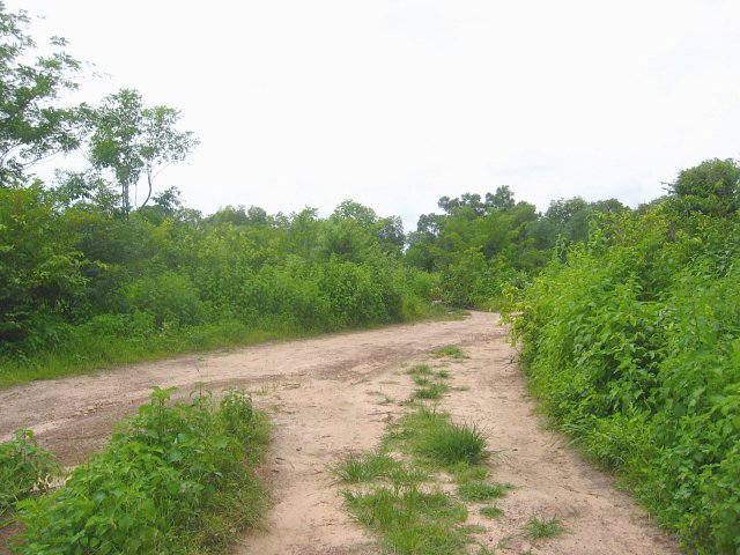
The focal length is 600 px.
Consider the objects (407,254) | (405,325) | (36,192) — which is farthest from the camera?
(407,254)

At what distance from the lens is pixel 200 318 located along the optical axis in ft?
35.6

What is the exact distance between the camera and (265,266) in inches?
530

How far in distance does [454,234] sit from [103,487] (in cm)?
2202

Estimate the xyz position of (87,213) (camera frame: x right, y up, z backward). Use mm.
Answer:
(-4769, 1082, -10094)

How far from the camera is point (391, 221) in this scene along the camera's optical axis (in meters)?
40.2

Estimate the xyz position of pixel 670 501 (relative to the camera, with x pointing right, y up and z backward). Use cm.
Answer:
(181, -135, -360)

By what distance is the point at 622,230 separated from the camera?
856 centimetres

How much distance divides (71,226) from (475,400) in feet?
23.0

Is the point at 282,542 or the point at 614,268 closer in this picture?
the point at 282,542

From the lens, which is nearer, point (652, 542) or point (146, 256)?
point (652, 542)

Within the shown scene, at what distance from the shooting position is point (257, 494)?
3939mm

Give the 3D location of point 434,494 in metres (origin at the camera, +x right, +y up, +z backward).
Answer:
(0.41, -1.40, -3.87)

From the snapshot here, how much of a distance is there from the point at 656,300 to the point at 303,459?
4.21 meters

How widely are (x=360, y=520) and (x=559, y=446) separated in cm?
223

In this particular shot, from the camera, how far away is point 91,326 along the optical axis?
30.4 ft

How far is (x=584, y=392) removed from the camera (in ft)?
16.9

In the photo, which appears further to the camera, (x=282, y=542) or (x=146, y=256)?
(x=146, y=256)

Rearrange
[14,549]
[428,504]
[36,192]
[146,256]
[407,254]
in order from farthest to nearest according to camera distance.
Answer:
[407,254] → [146,256] → [36,192] → [428,504] → [14,549]

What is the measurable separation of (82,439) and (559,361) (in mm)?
4427

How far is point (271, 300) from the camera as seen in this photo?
1234cm

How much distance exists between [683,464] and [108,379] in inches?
262

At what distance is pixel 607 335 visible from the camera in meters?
5.01
